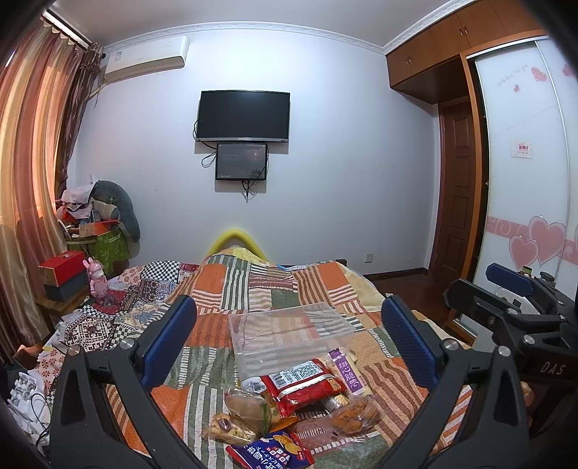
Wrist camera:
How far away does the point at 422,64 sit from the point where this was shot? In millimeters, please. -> 1241
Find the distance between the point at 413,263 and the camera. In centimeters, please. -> 230.0
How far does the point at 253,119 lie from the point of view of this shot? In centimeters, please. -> 156.9
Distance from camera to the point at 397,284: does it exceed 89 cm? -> yes
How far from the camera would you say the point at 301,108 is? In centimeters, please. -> 168.4
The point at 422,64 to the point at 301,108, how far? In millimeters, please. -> 1215
